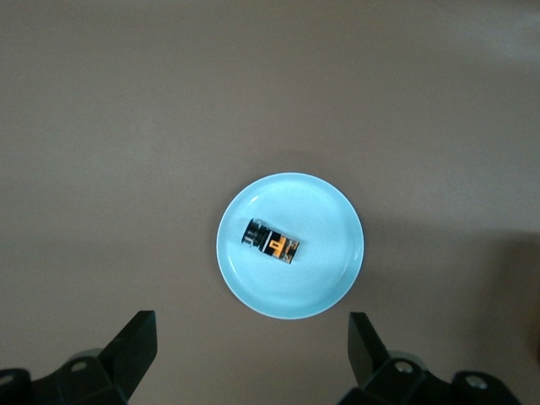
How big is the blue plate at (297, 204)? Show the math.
True size ≈ 18.6 cm
Edges: (217, 245), (363, 245)
Size in pixels = 363 − 217 = 146 px
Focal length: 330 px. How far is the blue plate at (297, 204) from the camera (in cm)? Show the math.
Distance = focal length × true size / size in pixels = 330 × 18.6 / 146 = 42.0 cm
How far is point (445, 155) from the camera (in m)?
0.430
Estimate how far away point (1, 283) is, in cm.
42.9
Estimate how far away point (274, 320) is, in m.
0.437
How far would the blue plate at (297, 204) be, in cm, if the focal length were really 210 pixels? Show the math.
Distance = focal length × true size / size in pixels = 210 × 18.6 / 146 = 26.8 cm
